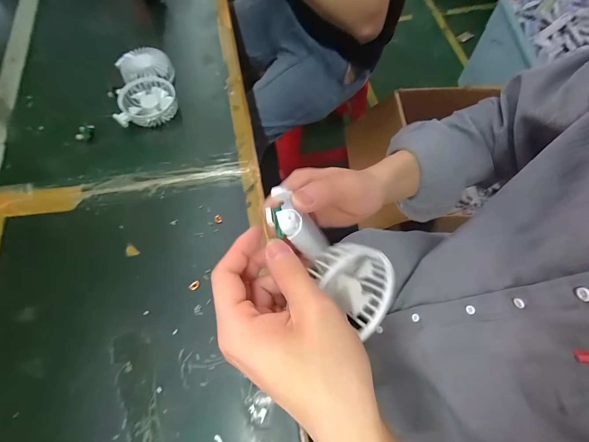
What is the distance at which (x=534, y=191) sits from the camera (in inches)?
11.32

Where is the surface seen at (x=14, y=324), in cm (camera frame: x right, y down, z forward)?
(-34.9, 12.8, 35.2)

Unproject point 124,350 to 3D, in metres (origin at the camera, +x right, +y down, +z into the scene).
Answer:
(-0.211, 0.160, 0.351)

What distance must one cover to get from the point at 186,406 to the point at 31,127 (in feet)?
1.681

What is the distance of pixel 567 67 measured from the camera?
0.917 ft

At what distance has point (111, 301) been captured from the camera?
0.371 m

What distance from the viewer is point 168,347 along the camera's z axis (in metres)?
0.356

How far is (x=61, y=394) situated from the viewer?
0.331 m

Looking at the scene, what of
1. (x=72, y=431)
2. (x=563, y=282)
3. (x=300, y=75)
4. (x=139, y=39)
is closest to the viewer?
(x=563, y=282)

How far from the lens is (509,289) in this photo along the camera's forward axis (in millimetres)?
307

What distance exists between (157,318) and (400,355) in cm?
33.5

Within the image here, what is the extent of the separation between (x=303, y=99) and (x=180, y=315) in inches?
25.63

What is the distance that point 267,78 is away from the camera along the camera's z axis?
77.2 cm

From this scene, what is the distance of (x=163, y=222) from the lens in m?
0.422

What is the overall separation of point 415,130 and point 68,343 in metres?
0.500

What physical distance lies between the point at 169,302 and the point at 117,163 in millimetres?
252

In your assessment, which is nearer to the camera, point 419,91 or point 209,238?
point 209,238

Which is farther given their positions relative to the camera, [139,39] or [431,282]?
[139,39]

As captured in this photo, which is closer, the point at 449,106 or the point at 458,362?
the point at 458,362

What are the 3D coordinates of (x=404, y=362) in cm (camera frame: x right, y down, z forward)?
(15.3, 19.6, 39.1)

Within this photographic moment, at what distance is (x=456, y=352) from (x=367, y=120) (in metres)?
0.737

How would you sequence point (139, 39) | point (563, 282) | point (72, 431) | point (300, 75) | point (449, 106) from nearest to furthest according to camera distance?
point (563, 282) → point (72, 431) → point (139, 39) → point (300, 75) → point (449, 106)

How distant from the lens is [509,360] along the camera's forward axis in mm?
318
